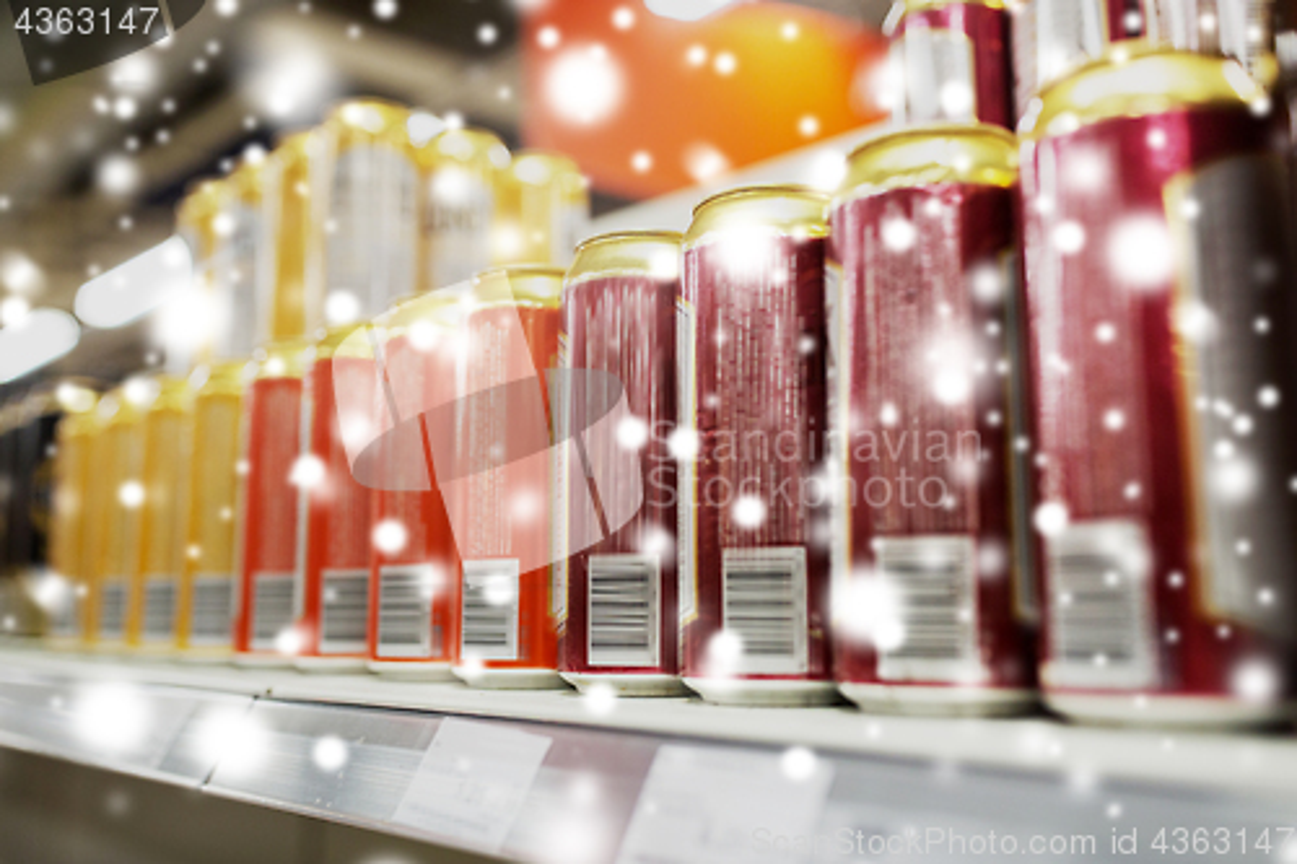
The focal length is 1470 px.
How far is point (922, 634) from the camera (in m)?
0.395
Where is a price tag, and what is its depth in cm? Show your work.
Location: (473, 782)
Edge pixels: (411, 826), (543, 735)
Size in pixels = sqrt((543 - 411)**2 + (826 - 735)**2) = 160 px
Physical size ~ 4.9 cm
Depth = focal length * physical size / size in pixels = 1470 * 4.9 / 160 = 45.0 cm
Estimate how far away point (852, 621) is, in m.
0.409
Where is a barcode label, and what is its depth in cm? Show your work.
Location: (1101, 605)
Edge pixels: (1098, 522), (1101, 686)
Size in pixels = sqrt((1101 - 1098)**2 + (686 - 522)**2) = 164 px
Physical size ~ 4.0 cm
Depth = focal length * physical size / size in pixels = 1470 * 4.0 / 164 = 35.9 cm
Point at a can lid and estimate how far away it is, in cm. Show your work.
Location: (1140, 89)
Edge pixels: (1028, 110), (1251, 76)
Size in pixels = sqrt((1251 - 1028)**2 + (110 - 76)**2) = 226 px
Physical size ~ 5.8 cm
Depth = focal length * physical size / size in pixels = 1470 * 5.8 / 226 = 37.7 cm
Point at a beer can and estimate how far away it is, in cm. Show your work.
Location: (932, 426)
Edge pixels: (922, 131), (937, 712)
Size in pixels = sqrt((937 - 922)**2 + (712 - 131)**2) = 581 px
Physical size ~ 16.0 cm
Depth = focal length * physical size / size in pixels = 1470 * 16.0 / 581 = 40.5 cm
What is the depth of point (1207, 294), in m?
0.364
